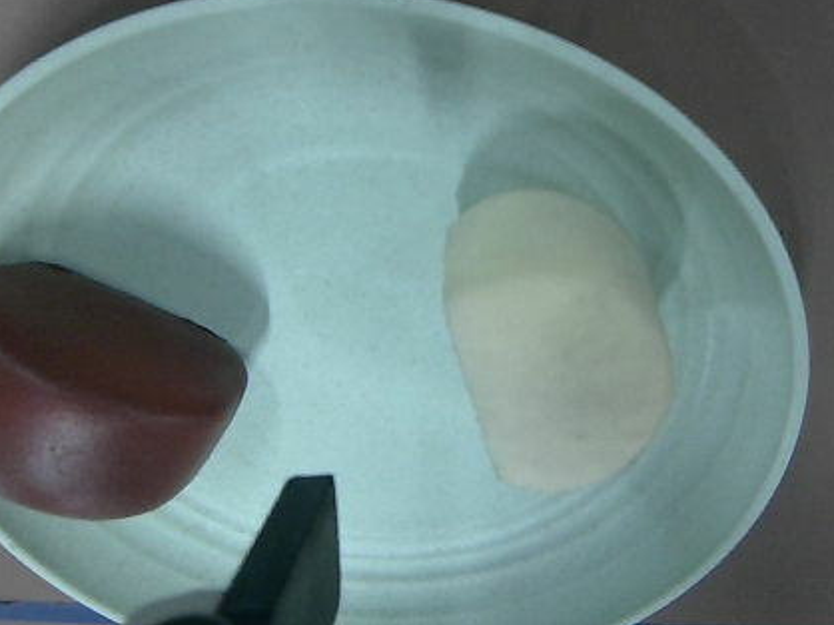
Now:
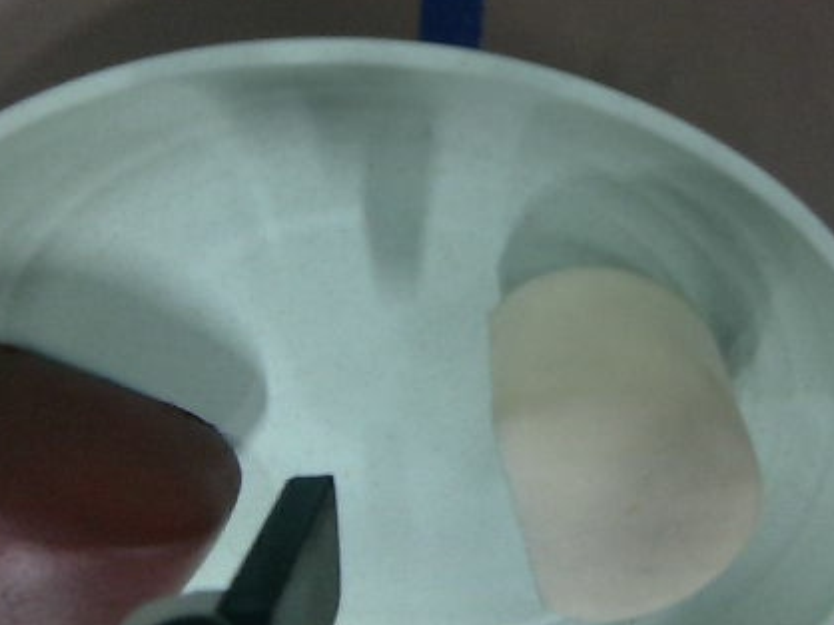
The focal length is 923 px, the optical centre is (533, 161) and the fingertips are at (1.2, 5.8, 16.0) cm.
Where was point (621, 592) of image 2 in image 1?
[559, 457]
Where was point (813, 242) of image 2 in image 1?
[713, 166]
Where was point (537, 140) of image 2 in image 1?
[483, 80]
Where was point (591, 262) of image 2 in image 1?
[532, 186]
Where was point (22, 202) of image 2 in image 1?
[68, 138]
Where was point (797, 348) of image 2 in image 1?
[711, 263]
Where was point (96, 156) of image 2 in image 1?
[127, 98]
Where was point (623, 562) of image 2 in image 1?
[557, 425]
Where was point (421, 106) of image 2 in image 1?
[386, 51]
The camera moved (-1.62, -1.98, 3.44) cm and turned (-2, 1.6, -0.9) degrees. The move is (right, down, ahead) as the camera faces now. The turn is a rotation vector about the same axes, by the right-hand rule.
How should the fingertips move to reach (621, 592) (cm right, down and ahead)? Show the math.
In image 1: (559, 457)
Lens distortion: small
Corrected for the turn = (559, 457) rotated by (2, -1.6, 0.9) degrees = (529, 422)
Parallax in y = 422 − 592 = -170 px
Pixels from centre = 422 − 161 = 261 px
Depth = (focal length × move down − pixels from centre × move ahead) ÷ parallax = (923 × (-1.98) − 261 × 3.44) ÷ (-170) = (-1827.54 − 897.84) ÷ (-170) = -2725.38 ÷ (-170) = 16.0 cm
Right of the camera = (x − centre x) × depth ÷ focal length = (621 − 533) × 16.0 ÷ 923 = 1.5 cm
Down from the camera = (y − centre y) × depth ÷ focal length = (592 − 161) × 16.0 ÷ 923 = 7.5 cm
Offset = (right, down, depth) − fingertips = (1.5, 7.5, 16.0) − (1.2, 5.8, 16.0) = (0.3, 1.7, 0.0) cm
Is that point where the fingertips would close? maybe
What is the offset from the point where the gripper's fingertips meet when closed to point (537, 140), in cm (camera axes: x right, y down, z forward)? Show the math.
In image 1: (483, 80)
Lens distortion: small
Corrected for the turn = (483, 80) rotated by (2, -1.6, 0.9) degrees = (458, 46)
Parallax in y = 46 − 140 = -94 px
Pixels from centre = 46 − 161 = -115 px
Depth = (focal length × move down − pixels from centre × move ahead) ÷ parallax = (923 × (-1.98) − (-115) × 3.44) ÷ (-94) = (-1827.54 − (-395.6)) ÷ (-94) = -1431.94 ÷ (-94) = 15.2 cm
Right of the camera = (x − centre x) × depth ÷ focal length = (537 − 533) × 15.2 ÷ 923 = 0.1 cm
Down from the camera = (y − centre y) × depth ÷ focal length = (140 − 161) × 15.2 ÷ 923 = -0.3 cm
Offset = (right, down, depth) − fingertips = (0.1, -0.3, 15.2) − (1.2, 5.8, 16.0) = (-1.1, -6.1, -0.8) cm
Is that point where the fingertips would close? no
